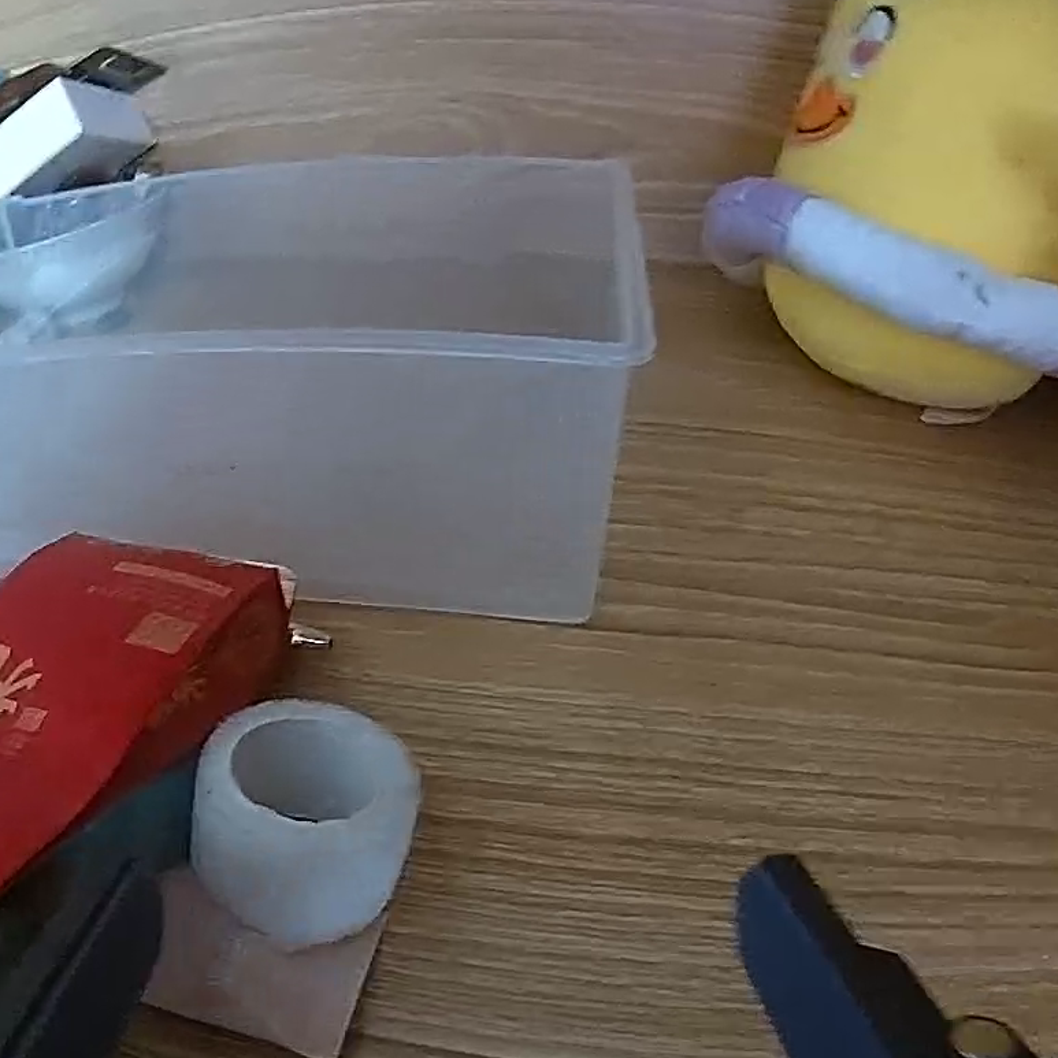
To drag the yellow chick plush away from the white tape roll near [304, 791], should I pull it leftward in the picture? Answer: no
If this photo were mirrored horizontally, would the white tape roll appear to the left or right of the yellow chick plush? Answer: right
